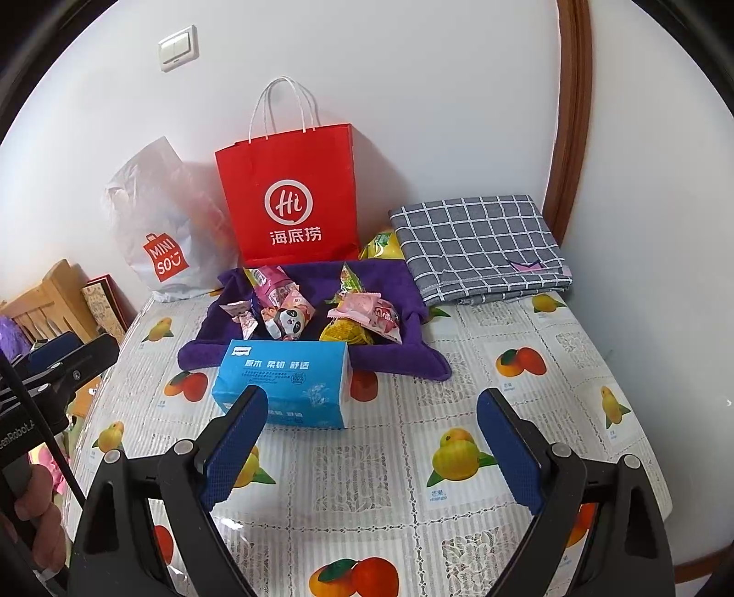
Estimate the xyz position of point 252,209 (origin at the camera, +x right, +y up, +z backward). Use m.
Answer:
(-0.210, 0.179, -0.437)

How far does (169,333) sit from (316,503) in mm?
408

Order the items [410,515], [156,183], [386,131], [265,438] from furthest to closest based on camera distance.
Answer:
[386,131] → [156,183] → [265,438] → [410,515]

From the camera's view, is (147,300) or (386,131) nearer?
(386,131)

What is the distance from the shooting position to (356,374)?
0.36 meters

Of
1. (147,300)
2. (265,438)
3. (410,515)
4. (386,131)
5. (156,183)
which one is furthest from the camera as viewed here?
(147,300)

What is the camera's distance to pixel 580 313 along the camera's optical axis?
0.54 m

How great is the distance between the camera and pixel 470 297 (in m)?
0.44

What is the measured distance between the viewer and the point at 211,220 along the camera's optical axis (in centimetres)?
45.8

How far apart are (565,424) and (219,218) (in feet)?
2.21

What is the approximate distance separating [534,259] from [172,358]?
2.290ft

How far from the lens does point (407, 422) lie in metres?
0.31

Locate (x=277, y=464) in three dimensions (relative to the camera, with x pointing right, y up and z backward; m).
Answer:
(-0.106, -0.169, -0.269)

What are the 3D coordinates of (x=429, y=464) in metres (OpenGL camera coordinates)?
(0.060, -0.162, -0.266)

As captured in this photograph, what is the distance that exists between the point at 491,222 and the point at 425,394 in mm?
389

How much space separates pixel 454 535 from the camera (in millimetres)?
204

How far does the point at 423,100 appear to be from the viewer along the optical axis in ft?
1.37

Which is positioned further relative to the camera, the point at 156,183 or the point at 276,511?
the point at 156,183

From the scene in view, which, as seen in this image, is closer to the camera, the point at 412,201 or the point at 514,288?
the point at 514,288

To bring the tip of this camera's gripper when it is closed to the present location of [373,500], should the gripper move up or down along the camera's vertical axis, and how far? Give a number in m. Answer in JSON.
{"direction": "down", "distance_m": 0.152}

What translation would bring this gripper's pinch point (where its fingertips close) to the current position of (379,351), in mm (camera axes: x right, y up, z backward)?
(7, -11, -219)

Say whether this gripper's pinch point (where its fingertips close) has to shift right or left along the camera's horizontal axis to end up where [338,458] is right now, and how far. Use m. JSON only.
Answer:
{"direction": "left", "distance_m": 0.038}

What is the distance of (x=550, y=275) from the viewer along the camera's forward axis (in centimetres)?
46.7

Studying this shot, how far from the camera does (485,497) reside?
0.754ft

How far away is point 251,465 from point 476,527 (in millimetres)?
251

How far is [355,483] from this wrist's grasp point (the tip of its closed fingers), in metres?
0.19

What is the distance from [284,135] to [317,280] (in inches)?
10.48
